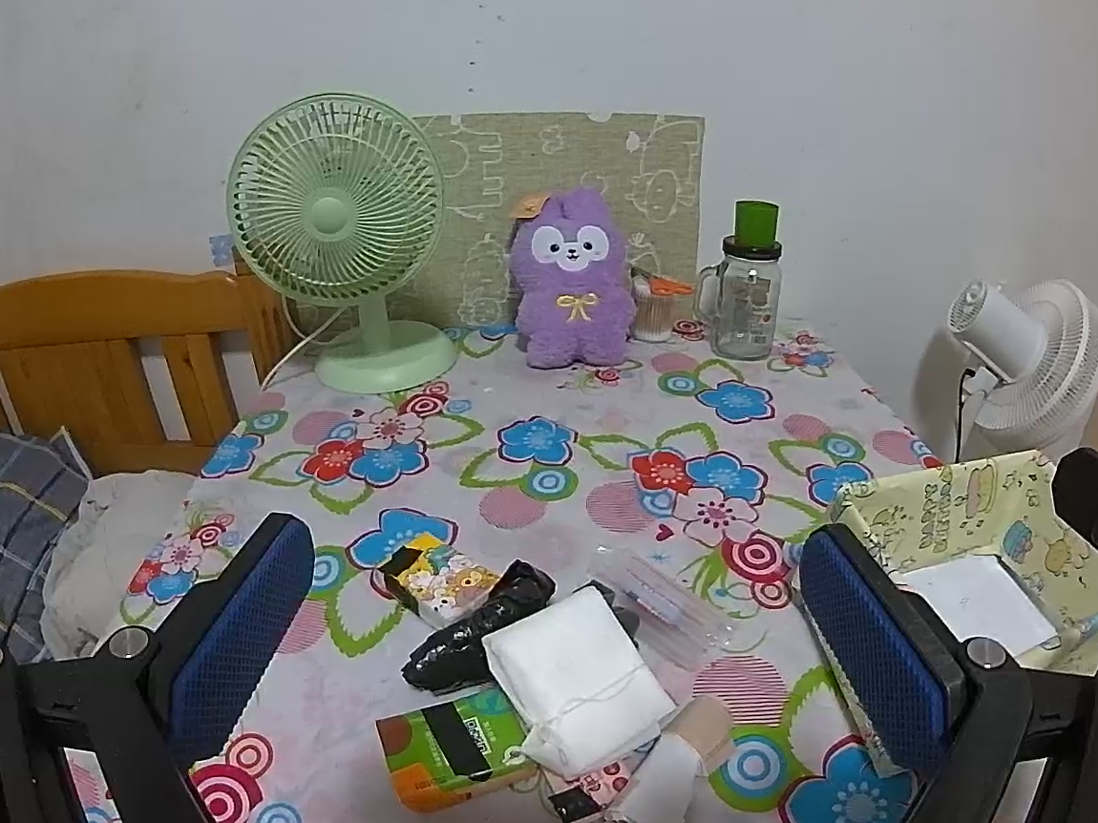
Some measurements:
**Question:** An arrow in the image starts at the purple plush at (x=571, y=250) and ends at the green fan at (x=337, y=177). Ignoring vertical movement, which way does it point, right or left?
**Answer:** left

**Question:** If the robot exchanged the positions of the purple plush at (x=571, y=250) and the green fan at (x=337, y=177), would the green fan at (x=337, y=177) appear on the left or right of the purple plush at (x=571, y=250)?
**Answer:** right

